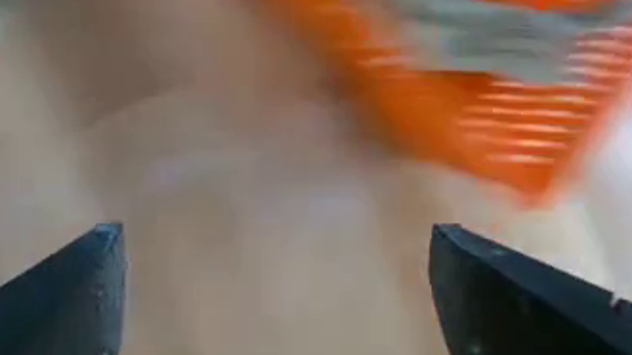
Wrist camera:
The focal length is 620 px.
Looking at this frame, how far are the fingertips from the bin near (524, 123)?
~14.1 cm.
